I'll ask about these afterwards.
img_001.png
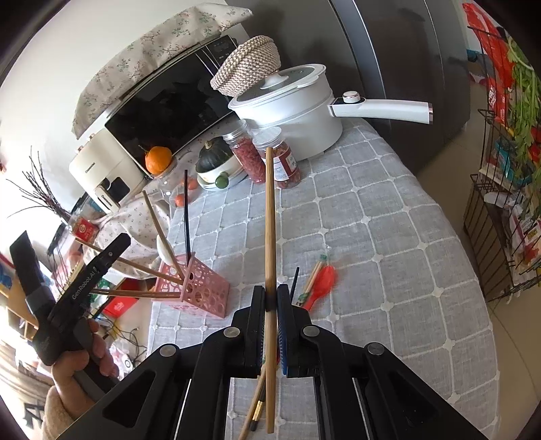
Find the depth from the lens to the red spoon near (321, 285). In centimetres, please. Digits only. 27.3
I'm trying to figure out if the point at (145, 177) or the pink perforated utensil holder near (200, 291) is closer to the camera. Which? pink perforated utensil holder near (200, 291)
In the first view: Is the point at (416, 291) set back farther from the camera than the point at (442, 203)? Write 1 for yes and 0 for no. 0
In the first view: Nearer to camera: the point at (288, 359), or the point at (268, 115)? point at (288, 359)
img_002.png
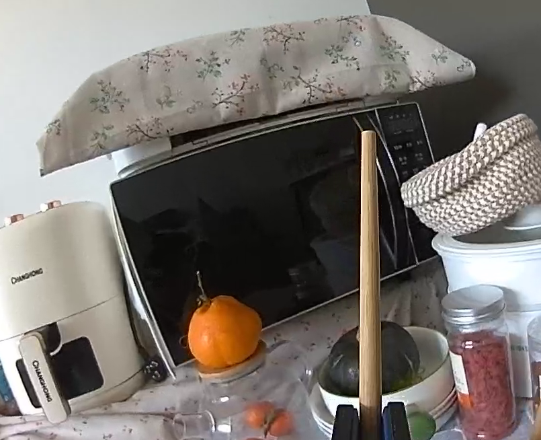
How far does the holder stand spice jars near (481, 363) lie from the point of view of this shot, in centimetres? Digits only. 30.3
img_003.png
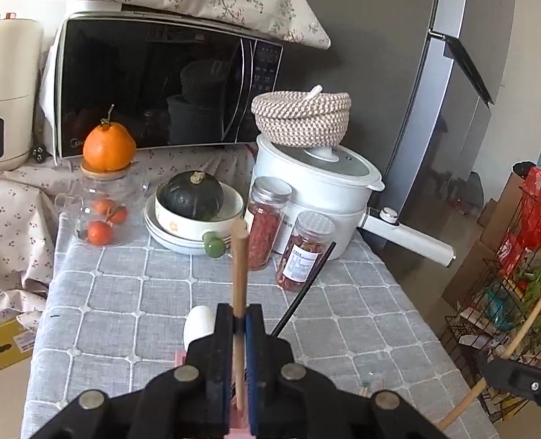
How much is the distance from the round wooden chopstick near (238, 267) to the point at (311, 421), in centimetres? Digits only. 6.6
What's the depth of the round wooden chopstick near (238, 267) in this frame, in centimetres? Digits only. 11.4
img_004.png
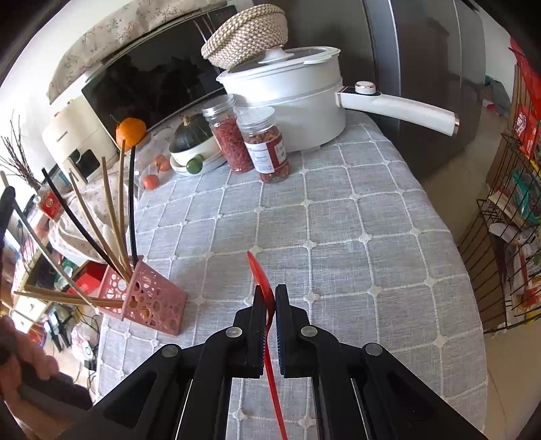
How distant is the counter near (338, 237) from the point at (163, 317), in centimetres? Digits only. 24.2
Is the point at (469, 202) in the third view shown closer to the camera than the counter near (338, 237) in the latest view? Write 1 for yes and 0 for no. 0
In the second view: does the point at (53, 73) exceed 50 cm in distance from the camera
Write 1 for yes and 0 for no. 1
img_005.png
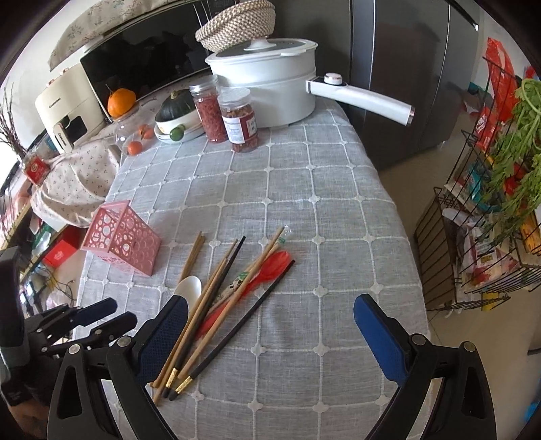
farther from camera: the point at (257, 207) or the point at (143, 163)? point at (143, 163)
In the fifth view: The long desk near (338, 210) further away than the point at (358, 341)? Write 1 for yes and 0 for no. 1
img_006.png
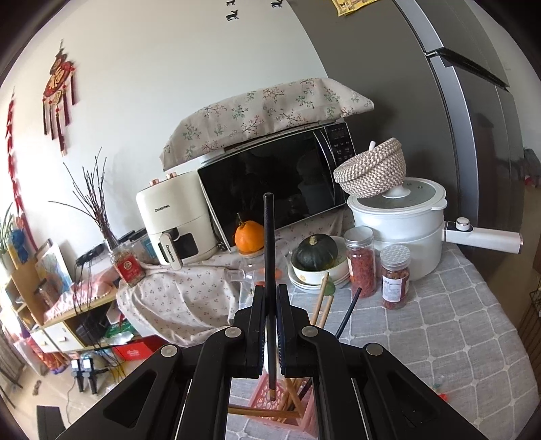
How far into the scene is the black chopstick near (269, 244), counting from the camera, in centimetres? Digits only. 10.8
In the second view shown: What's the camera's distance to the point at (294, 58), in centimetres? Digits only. 52.0
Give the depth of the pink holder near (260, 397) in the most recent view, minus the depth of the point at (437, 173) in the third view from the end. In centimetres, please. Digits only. -39.4
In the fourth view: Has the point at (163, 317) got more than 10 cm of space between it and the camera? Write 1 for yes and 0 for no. 1
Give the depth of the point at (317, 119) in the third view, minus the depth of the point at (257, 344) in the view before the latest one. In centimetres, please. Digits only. 24.1
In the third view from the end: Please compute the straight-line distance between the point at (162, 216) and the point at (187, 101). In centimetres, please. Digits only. 32.3
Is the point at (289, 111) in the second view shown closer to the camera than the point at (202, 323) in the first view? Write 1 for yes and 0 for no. 0
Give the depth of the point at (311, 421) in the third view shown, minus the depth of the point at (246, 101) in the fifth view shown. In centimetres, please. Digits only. -23.0
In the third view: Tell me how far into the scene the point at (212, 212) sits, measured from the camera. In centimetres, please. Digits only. 47.7
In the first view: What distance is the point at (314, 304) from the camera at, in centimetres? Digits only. 26.7
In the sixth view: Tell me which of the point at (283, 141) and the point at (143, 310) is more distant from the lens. point at (143, 310)
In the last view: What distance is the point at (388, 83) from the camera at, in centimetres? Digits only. 42.9
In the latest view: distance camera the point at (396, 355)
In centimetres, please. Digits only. 25.9
